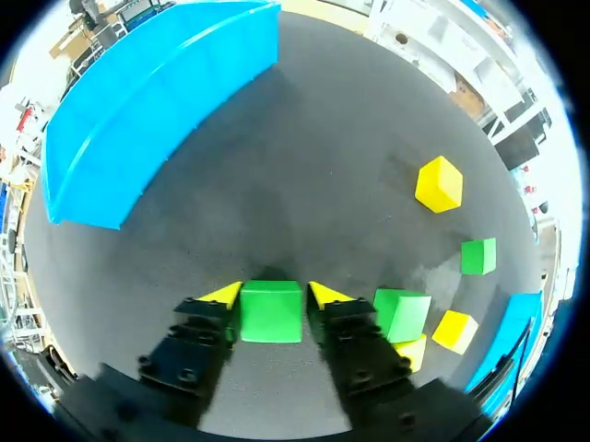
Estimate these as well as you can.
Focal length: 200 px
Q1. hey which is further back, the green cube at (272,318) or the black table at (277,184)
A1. the black table

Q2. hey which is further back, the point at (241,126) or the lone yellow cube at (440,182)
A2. the point at (241,126)

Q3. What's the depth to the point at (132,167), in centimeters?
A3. about 10.1 centimeters

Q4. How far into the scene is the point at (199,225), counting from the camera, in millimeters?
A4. about 120 millimeters

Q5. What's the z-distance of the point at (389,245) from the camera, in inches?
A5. about 4.6 inches

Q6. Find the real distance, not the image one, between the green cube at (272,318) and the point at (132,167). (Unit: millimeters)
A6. about 130 millimeters

